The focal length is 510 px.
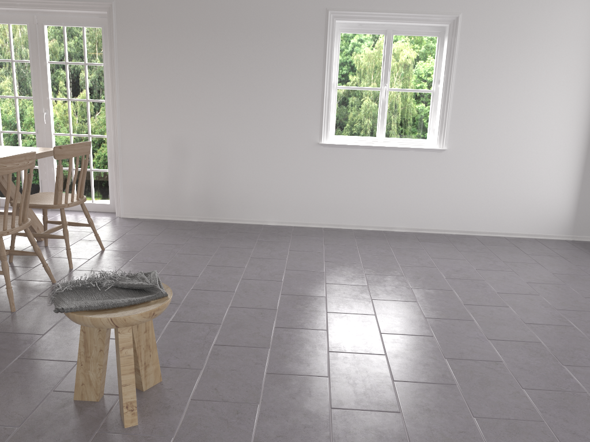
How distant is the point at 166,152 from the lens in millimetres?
5120

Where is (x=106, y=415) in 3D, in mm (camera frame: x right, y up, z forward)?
(-767, -795, 2084)

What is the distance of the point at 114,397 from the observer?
2.20m

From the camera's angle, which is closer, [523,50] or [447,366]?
[447,366]

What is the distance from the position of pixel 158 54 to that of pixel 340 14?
1773 mm

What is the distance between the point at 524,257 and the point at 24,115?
16.7 ft

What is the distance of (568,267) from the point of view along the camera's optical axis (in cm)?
425

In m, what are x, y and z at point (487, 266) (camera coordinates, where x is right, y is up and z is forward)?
(1.58, -0.38, 4.20)

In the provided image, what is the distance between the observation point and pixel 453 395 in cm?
233

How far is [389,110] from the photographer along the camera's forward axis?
16.8 feet

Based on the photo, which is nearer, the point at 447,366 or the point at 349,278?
the point at 447,366

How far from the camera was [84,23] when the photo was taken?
199 inches

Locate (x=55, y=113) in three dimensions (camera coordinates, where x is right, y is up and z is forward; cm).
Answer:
(-248, 112, 529)

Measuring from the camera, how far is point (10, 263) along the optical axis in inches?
149

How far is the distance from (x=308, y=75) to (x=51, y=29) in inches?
103

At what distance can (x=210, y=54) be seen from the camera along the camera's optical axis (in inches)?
192

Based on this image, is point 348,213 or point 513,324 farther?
point 348,213

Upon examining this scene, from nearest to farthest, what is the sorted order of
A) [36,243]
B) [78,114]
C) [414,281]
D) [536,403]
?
[536,403], [36,243], [414,281], [78,114]

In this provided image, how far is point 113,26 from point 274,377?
12.8 ft

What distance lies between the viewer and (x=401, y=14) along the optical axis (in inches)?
186

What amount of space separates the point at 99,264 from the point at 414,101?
3317mm

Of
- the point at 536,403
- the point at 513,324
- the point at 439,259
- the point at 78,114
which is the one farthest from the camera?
the point at 78,114

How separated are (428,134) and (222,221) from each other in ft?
7.46
